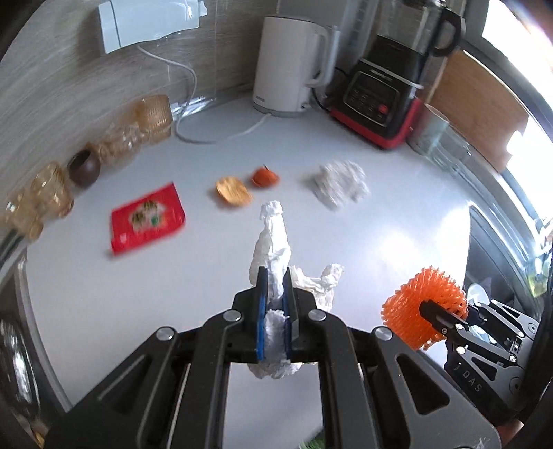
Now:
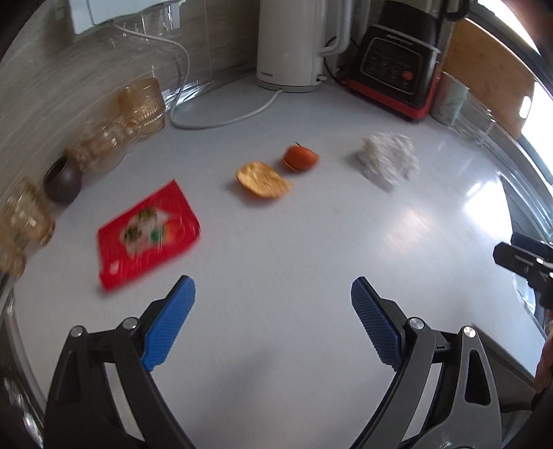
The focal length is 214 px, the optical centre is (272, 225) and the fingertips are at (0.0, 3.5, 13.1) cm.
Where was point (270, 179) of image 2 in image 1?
[240, 191]
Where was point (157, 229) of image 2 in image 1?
[156, 217]
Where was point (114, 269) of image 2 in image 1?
[123, 239]
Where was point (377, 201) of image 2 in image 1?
[321, 217]
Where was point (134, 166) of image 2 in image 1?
[143, 165]
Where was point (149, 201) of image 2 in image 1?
[152, 196]
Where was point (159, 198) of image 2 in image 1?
[159, 194]
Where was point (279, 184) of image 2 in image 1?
[245, 196]
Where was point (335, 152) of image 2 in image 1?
[296, 175]
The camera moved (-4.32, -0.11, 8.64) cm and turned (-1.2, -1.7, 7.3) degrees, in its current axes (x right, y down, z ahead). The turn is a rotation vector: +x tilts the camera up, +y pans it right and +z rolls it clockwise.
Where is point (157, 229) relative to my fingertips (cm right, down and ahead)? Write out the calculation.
In image 1: (156, 217)
Lens distortion: too large to triangulate
Estimated depth ≈ 18.6 cm
Right of the camera ≈ -11.2 cm
Down from the camera ≈ 0.4 cm
Offset = (right, down, depth) - fingertips = (-11.2, 0.4, 18.6) - (0.0, 3.5, 13.1) = (-11.2, -3.1, 5.5) cm
If I closed now, would that point be between the fingertips? no
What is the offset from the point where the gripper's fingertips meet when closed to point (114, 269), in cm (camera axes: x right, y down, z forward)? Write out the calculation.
In image 1: (123, 239)
Lens distortion: too large to triangulate
Estimated depth ≈ 15.4 cm
Right of the camera ≈ -14.6 cm
Down from the camera ≈ 4.0 cm
Offset = (right, down, depth) - fingertips = (-14.6, 4.0, 15.4) - (0.0, 3.5, 13.1) = (-14.6, 0.5, 2.3) cm
If I closed now, would that point be between the fingertips? no
